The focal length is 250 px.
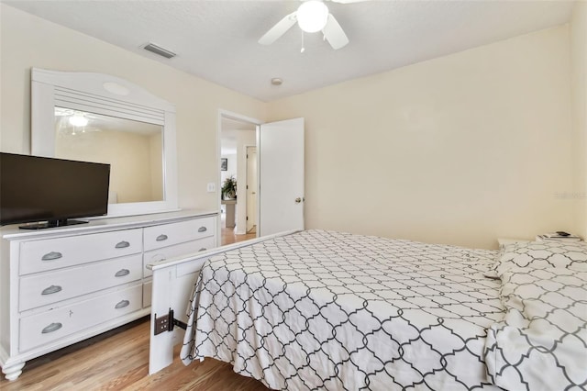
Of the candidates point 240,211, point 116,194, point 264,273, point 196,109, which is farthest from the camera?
point 240,211

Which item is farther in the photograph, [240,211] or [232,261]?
[240,211]

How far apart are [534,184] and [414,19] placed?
174cm

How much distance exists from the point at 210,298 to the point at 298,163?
2.37 meters

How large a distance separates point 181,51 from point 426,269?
2793mm

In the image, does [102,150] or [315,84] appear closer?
[102,150]

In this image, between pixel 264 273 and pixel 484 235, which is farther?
pixel 484 235

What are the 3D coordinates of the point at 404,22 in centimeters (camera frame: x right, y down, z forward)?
(89, -138, 204)

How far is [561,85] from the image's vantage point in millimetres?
2111

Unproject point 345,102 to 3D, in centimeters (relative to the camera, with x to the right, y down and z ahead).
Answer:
(66, -119, 327)

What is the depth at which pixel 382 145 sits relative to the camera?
301 centimetres

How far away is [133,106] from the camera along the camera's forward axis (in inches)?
97.0

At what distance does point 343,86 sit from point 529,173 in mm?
2132

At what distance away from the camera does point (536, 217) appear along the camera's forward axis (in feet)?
7.30

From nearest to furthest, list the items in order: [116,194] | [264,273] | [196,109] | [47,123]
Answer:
[264,273]
[47,123]
[116,194]
[196,109]

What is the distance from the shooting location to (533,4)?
186 cm

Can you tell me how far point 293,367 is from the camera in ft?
3.85

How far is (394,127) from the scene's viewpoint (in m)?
2.92

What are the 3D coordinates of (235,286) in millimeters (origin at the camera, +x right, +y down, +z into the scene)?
(-320, 501, 1398)

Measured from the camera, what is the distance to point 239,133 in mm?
5922

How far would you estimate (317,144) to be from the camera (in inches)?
139

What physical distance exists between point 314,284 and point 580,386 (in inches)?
34.8

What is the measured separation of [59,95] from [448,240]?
3.72 metres
